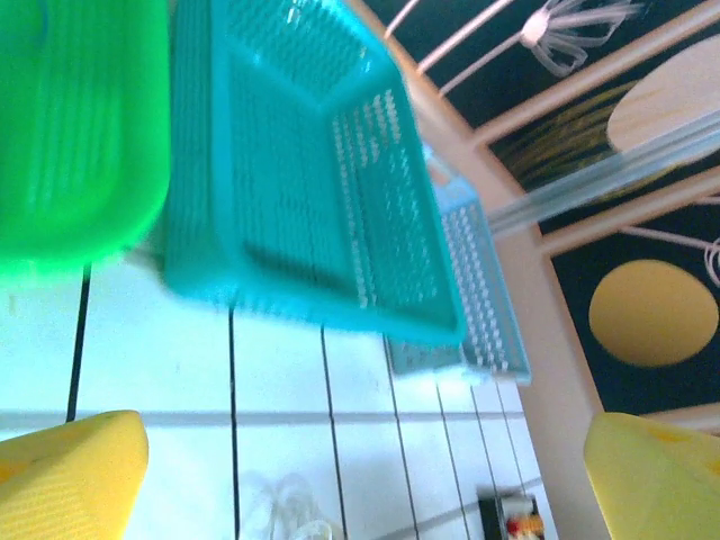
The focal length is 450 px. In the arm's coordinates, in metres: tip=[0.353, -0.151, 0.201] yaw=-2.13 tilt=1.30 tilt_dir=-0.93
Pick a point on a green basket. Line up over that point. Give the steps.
Green basket: pixel (83, 62)
Spot straight below the gripper: (2, 521)
Offset right in the picture ≈ -0.073 m (measured in the arm's xy plane; from this camera angle, the point appears right of the landing spot)
Offset up in the picture ≈ 0.198 m
Picture right, in the arm's axes = (cos(yaw), sin(yaw)) = (cos(-2.13), sin(-2.13)) = (-0.531, -0.848)
Picture up, in the arm's axes = (-sin(yaw), cos(yaw)) = (0.848, -0.531)
Move = offset right × picture right + offset up × picture up = -0.073 × (-0.531, -0.848) + 0.198 × (0.848, -0.531) = (0.207, -0.043) m
New position = tip + move = (0.353, -0.151) + (0.207, -0.043) = (0.560, -0.194) m
Distance to move = √(0.207² + (-0.043)²) = 0.211 m
Lined up before moving (within 0.02 m)? 0.211 ≥ 0.02, so no
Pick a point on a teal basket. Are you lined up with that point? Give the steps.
Teal basket: pixel (304, 218)
Spot straight below the gripper: (2, 521)
Offset right in the picture ≈ 0.137 m
Offset up in the picture ≈ 0.275 m
Picture right, in the arm's axes = (cos(yaw), sin(yaw)) = (cos(-2.13), sin(-2.13)) = (-0.531, -0.848)
Picture up, in the arm's axes = (-sin(yaw), cos(yaw)) = (0.848, -0.531)
Move = offset right × picture right + offset up × picture up = 0.137 × (-0.531, -0.848) + 0.275 × (0.848, -0.531) = (0.160, -0.262) m
New position = tip + move = (0.353, -0.151) + (0.160, -0.262) = (0.513, -0.413) m
Distance to move = √(0.160² + (-0.262)²) = 0.307 m
Lined up (within 0.02 m)? 0.307 ≥ 0.02, so no
